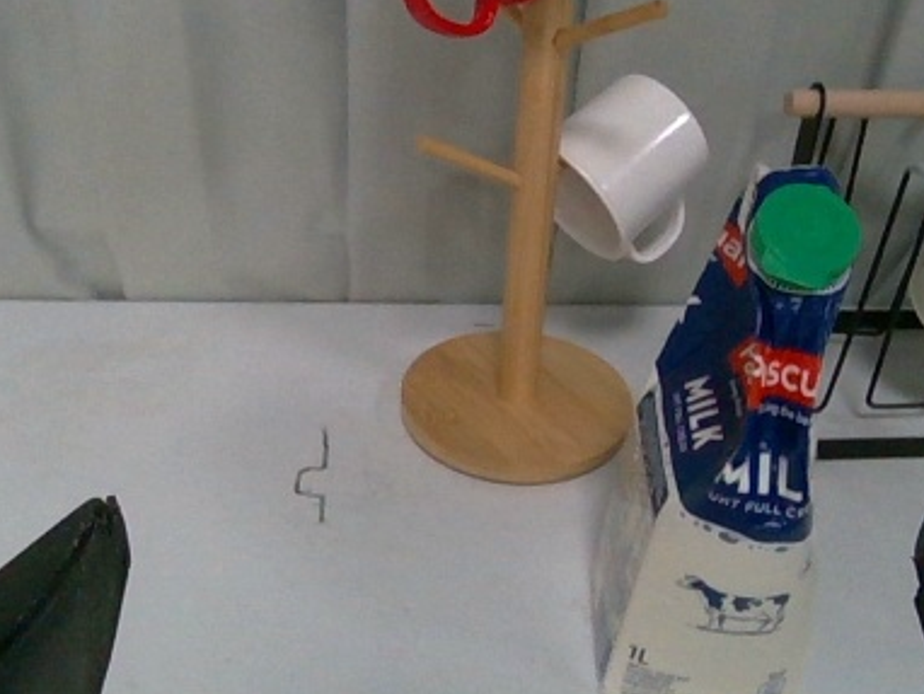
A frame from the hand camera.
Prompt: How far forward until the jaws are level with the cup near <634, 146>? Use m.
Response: 0.355

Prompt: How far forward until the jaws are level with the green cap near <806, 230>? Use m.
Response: 0.174

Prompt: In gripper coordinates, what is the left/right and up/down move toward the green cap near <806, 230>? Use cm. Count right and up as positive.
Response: (+10.4, -5.1)

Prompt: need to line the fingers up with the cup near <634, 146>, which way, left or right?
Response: right

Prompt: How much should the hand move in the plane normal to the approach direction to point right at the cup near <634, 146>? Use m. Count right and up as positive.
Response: (+0.095, -0.094)

